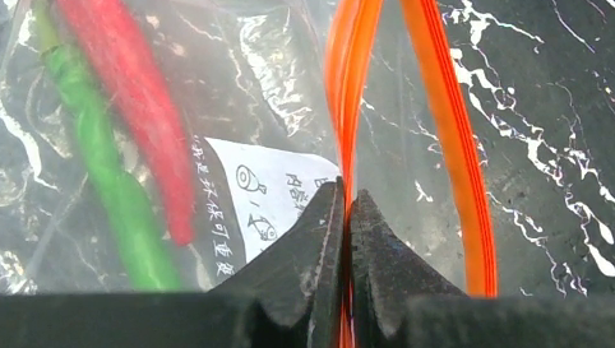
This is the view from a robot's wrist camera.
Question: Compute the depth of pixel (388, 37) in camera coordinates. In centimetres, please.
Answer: 33.3 centimetres

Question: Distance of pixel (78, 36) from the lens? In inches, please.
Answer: 12.1 inches

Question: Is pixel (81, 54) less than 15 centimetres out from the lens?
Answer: Nope

